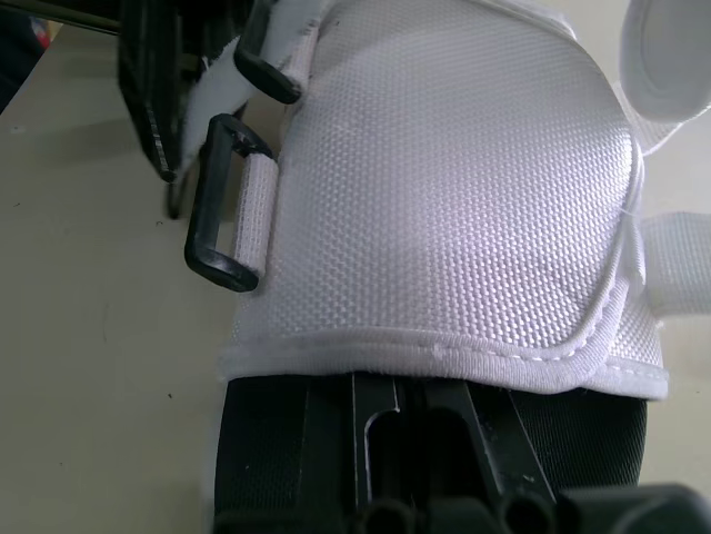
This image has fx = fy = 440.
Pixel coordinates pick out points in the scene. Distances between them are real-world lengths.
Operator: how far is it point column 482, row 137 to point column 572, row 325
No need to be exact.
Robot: Approximately 4cm.
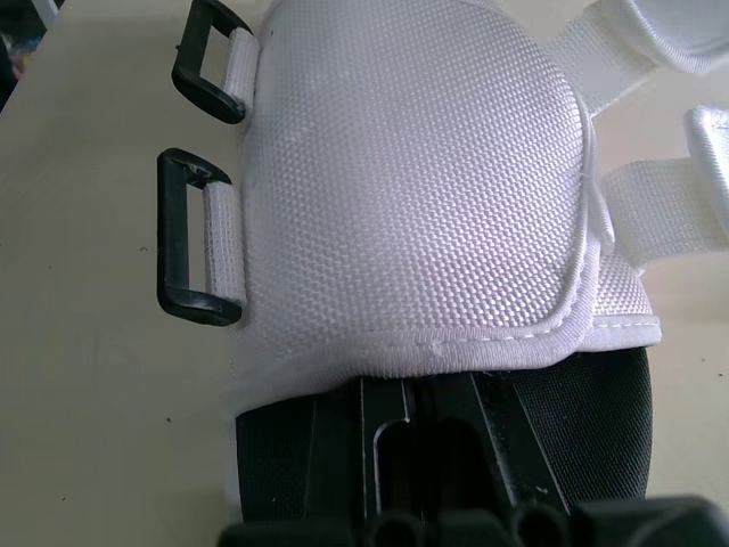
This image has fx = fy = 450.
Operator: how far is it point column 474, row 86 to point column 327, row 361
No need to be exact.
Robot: Approximately 6cm.
